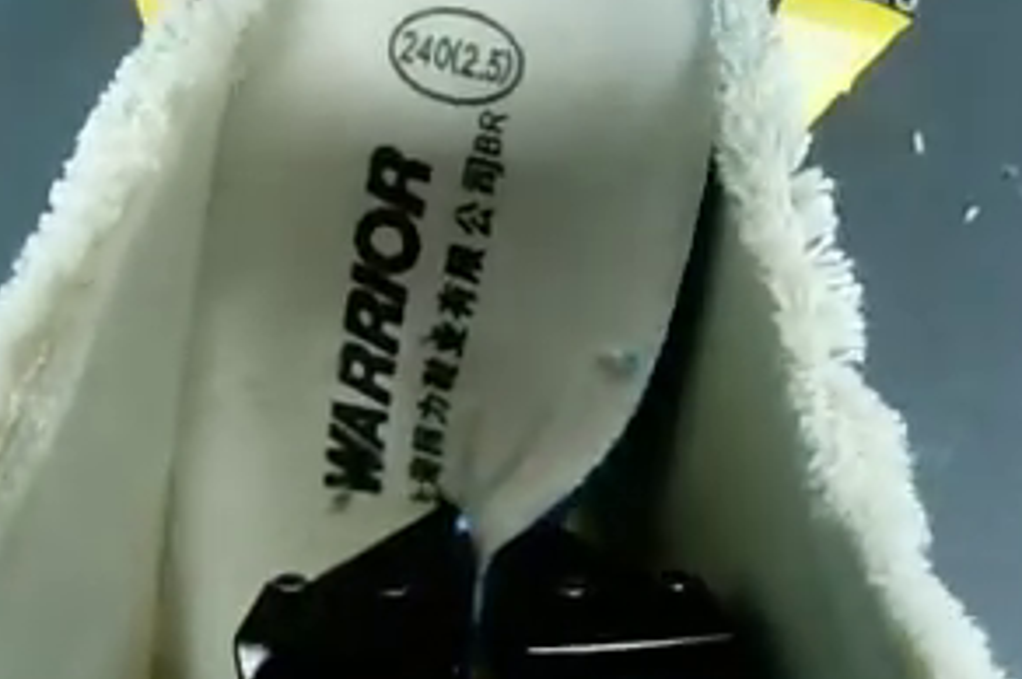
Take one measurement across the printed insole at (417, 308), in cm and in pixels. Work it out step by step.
Actual size ≈ 6.2 cm
Endpoints: (201, 280), (659, 341)
Apparent size = sqrt((659 - 201)^2 + (341 - 280)^2) = 462 px
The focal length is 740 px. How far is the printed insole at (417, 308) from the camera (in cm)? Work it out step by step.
Depth = focal length * actual size / apparent size = 740 * 6.2 / 462 = 9.9 cm
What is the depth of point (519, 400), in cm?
9.5
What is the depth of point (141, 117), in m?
0.09
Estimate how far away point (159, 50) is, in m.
0.09
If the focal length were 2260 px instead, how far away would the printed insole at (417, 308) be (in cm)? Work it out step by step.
Depth = focal length * actual size / apparent size = 2260 * 6.2 / 462 = 30.3 cm
